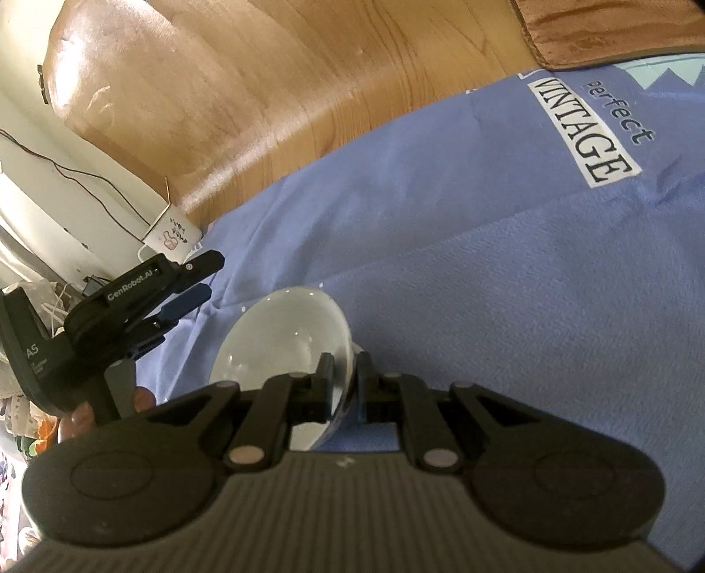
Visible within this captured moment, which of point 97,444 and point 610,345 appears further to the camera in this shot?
point 610,345

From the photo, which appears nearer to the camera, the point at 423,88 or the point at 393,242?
the point at 393,242

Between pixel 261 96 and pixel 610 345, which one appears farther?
pixel 261 96

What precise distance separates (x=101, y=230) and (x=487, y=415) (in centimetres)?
85.7

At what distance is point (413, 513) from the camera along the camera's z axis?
0.135ft

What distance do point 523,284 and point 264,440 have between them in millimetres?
122

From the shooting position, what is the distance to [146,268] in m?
0.180

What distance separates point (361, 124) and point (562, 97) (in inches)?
10.06

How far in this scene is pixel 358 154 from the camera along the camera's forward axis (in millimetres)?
328

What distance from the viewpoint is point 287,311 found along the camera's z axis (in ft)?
0.549

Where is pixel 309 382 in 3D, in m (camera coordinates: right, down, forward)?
(-0.010, 0.031, 0.099)

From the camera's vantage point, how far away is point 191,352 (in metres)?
0.284

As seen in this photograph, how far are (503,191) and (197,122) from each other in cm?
49.8

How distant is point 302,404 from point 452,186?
174mm

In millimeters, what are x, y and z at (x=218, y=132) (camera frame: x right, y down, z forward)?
(-206, -251, 479)

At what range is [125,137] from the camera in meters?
0.492

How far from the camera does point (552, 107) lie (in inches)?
7.30

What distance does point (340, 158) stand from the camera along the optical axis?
1.146ft

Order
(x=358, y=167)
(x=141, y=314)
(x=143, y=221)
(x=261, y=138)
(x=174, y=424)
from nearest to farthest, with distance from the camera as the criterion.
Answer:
(x=174, y=424) < (x=141, y=314) < (x=358, y=167) < (x=261, y=138) < (x=143, y=221)

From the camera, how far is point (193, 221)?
61.1cm

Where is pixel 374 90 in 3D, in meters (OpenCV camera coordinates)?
(0.041, -0.245, 0.365)

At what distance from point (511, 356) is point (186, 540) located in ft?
0.404

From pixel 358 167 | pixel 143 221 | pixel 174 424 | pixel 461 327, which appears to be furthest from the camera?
pixel 143 221
